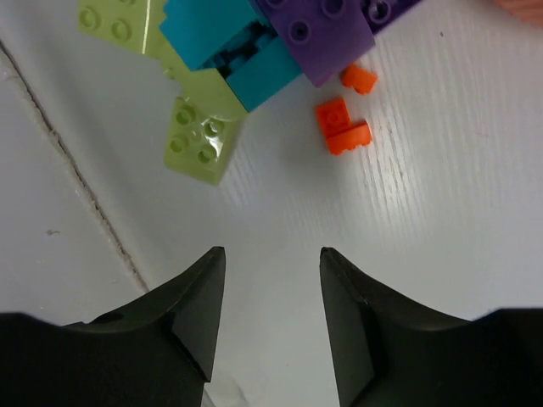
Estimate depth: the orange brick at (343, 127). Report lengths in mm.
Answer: 181 millimetres from the camera.
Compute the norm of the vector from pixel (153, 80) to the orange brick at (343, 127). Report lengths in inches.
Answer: Somewhere around 4.3 inches.
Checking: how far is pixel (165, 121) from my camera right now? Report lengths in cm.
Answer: 19.6 centimetres from the camera.
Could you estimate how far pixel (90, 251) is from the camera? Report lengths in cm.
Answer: Approximately 24.0 centimetres.
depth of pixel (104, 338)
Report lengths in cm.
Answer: It's roughly 4.6 centimetres from the lens.
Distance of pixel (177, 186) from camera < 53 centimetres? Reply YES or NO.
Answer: YES
